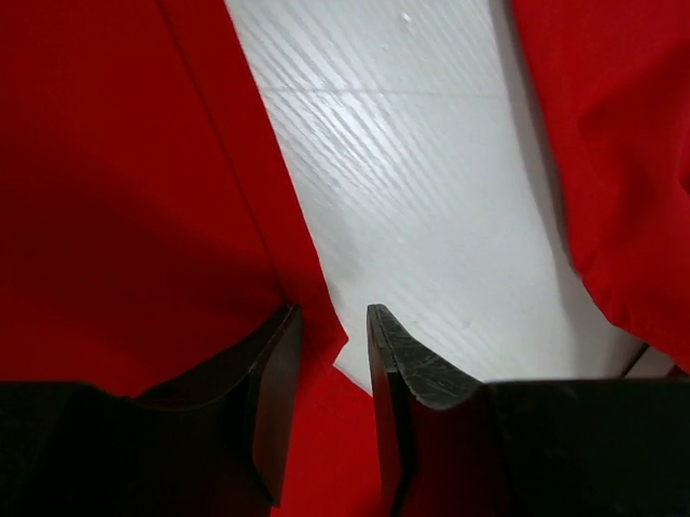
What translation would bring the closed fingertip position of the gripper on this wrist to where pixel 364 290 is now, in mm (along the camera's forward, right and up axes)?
(15, 12, 6)

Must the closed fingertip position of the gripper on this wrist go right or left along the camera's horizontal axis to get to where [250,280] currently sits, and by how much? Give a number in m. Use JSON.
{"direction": "left", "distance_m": 0.026}

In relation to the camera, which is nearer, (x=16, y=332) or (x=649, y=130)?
(x=16, y=332)

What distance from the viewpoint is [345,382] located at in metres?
0.17

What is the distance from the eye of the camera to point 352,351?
0.17 m

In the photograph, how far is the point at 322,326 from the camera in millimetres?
157

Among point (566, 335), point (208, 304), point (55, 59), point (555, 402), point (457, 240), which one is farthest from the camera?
point (566, 335)

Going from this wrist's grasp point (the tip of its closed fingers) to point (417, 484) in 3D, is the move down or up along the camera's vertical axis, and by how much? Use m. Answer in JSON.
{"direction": "down", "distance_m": 0.018}

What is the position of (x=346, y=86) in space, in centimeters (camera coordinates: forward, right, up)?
(13.1, 0.0, 5.6)

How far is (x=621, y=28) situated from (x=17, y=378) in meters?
0.24

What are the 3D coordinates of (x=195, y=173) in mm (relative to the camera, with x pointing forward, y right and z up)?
(117, -42, 25)

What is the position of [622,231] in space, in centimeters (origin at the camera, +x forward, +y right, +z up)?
(21.5, 14.1, 1.7)

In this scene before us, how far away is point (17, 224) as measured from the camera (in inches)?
3.99

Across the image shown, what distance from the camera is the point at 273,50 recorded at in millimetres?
118

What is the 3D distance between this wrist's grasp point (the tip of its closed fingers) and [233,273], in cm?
3.7

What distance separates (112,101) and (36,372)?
0.252ft

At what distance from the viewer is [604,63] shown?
0.568 feet

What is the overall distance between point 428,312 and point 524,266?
5.9cm

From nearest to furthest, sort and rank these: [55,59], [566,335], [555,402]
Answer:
1. [555,402]
2. [55,59]
3. [566,335]

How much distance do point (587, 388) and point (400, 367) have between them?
0.06m

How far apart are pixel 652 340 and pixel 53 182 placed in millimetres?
264

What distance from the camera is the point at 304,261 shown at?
5.65 inches

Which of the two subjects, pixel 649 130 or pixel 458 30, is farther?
pixel 649 130

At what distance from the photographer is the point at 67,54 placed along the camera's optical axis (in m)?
0.09

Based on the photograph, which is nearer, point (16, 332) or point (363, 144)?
point (16, 332)

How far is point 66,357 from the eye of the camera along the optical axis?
0.388 feet

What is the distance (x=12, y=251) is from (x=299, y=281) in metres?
0.08
